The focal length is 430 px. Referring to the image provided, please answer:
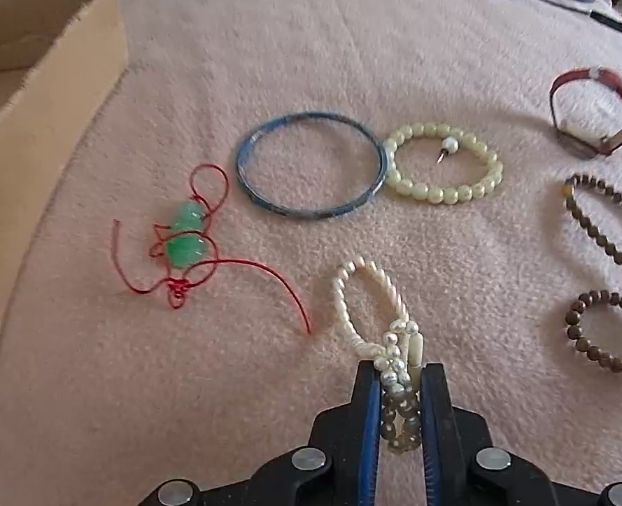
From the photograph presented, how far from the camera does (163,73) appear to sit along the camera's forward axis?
0.781ft

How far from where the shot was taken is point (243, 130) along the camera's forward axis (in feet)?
0.69

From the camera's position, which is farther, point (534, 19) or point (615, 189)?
point (534, 19)

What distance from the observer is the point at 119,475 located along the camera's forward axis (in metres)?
0.12

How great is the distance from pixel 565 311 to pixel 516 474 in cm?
12.5

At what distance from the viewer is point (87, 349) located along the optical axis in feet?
0.49

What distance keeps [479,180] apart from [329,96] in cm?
9.4

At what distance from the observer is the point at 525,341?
157 mm

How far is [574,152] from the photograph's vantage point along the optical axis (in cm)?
22.2

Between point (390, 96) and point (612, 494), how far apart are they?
8.84 inches

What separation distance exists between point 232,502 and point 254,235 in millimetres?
119

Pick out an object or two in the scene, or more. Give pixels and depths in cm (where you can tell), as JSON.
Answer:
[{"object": "pale bead bracelet", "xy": [442, 171]}, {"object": "white pearl necklace", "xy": [371, 300]}, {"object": "blue bangle", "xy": [311, 171]}, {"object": "red-strap watch", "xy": [596, 118], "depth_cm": 24.7}]

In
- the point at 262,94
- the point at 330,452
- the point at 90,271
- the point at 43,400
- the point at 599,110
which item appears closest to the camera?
the point at 330,452

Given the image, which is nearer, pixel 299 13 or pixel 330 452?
pixel 330 452

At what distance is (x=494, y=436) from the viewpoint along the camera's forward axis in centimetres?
13.6

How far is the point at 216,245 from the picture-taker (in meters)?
0.17

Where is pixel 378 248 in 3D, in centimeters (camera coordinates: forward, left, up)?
(17.7, -2.8, 0.2)

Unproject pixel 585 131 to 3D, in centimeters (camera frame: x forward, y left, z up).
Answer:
(22.8, -17.2, 8.1)
